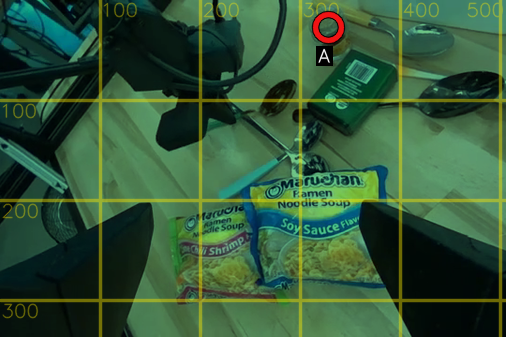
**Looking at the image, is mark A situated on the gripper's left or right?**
Right.

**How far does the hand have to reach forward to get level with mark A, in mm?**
~274 millimeters.

